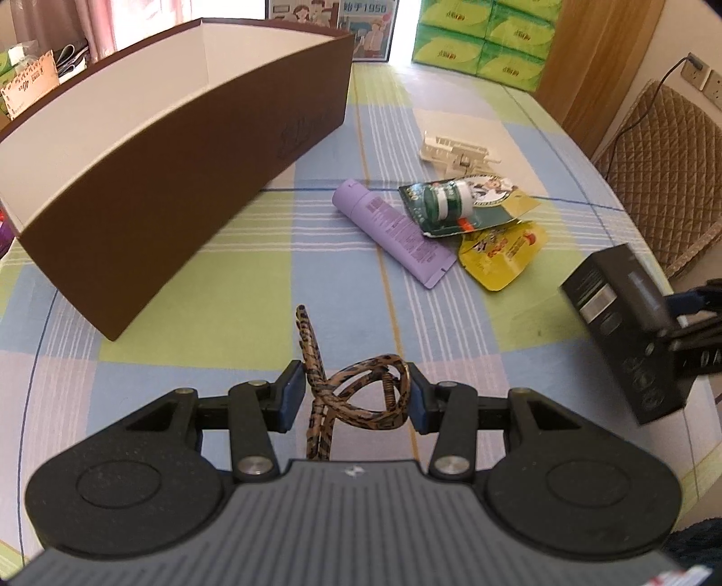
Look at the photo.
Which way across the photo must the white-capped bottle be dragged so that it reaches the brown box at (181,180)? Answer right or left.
Left
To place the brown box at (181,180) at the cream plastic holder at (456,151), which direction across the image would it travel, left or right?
Right
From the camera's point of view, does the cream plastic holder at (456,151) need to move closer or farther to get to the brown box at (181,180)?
Closer
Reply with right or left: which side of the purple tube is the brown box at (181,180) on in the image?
Left
